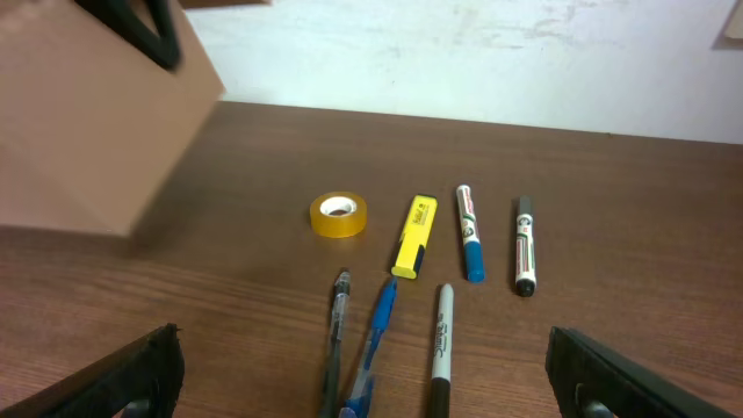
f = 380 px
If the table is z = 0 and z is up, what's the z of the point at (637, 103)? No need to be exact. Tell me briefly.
It's 5 cm up.
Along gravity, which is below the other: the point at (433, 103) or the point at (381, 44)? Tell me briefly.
The point at (433, 103) is lower.
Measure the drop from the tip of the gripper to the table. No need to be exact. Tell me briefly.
The tips are 16 cm up.
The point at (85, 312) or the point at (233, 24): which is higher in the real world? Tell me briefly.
It's the point at (233, 24).
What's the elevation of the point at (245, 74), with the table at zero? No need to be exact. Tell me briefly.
Its height is 5 cm.
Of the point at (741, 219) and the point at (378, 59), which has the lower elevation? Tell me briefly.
It's the point at (741, 219).
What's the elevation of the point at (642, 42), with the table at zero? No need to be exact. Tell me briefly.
Its height is 13 cm.
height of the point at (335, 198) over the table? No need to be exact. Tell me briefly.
It's 2 cm up.
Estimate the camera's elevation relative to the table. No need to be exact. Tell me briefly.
The camera is at 24 cm.
